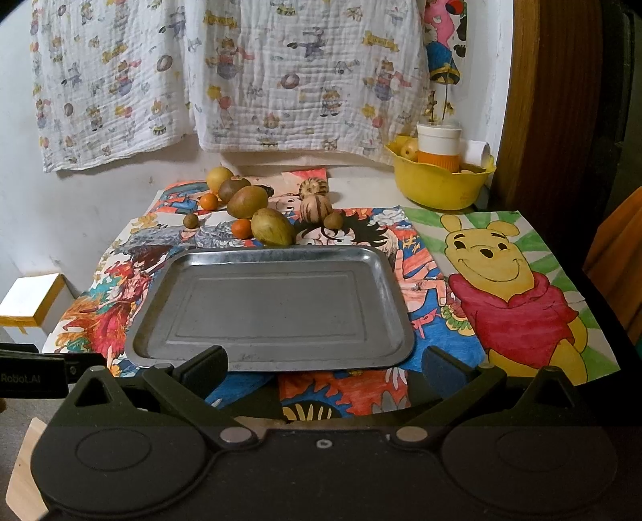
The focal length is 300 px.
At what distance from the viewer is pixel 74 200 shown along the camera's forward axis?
0.620m

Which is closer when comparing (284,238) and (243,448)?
(243,448)

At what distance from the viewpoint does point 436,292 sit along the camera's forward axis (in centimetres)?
32.7

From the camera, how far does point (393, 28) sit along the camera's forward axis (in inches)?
15.89

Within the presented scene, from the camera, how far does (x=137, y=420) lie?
5.3cm

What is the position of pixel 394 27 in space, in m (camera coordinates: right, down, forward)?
(0.129, -0.462, 0.402)

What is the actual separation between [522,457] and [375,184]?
24.27 inches

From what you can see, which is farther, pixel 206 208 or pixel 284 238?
pixel 206 208

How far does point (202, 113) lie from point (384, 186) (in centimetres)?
40.0

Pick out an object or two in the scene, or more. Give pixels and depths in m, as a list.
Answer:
- green-yellow mango (273, 226): 0.409 m
- yellow bowl (441, 188): 0.469 m
- printed cloth (240, 80): 0.465 m
- yellow fruit (219, 178): 0.562 m
- empty metal tray (401, 336): 0.292 m

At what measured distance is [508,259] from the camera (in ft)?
1.338

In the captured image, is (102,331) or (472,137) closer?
(102,331)

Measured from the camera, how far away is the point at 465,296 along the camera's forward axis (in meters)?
0.350

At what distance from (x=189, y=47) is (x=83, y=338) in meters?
0.520

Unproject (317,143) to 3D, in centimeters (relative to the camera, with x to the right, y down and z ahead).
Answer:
(-1.6, -27.1, 57.1)

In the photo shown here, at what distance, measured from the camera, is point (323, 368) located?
0.855 ft

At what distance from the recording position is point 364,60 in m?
0.455

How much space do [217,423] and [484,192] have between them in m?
0.687
